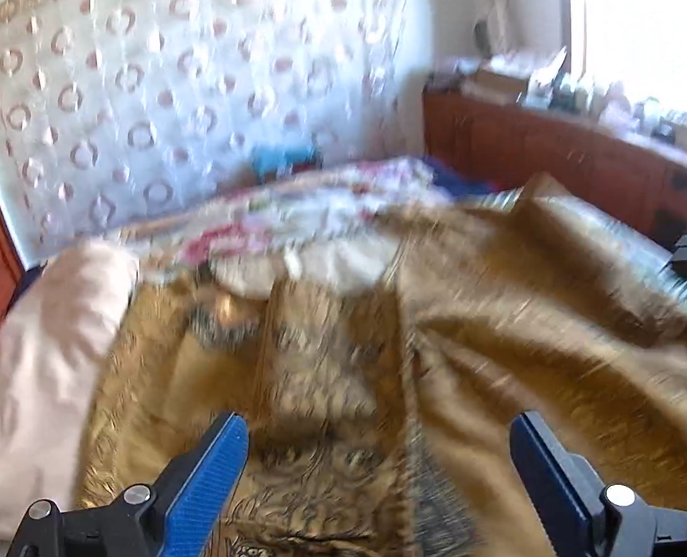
Work out how far point (389, 401) is from the camera's viewpoint. (Unit: centimeters) A rough figure will do.
Answer: 20 cm
Looking at this photo, what's the depth of point (678, 348), in centimeters? A rough figure will do.
Answer: 19 cm
Quick check: how far is point (678, 348) from point (157, 248), in centimeters? A rough figure will do.
Answer: 115 cm
